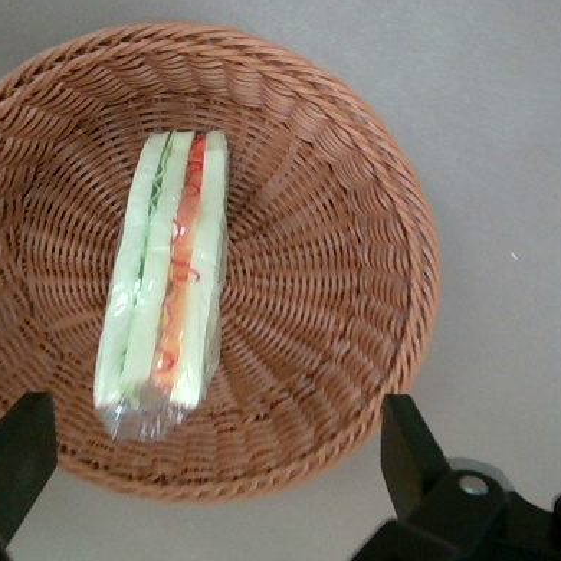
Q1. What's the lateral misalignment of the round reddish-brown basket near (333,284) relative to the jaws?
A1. 5.7 centimeters to the right

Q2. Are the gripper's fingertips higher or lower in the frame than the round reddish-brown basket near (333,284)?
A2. lower

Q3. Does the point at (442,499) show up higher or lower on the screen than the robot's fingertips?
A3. lower

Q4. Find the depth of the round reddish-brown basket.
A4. 35.8 centimeters

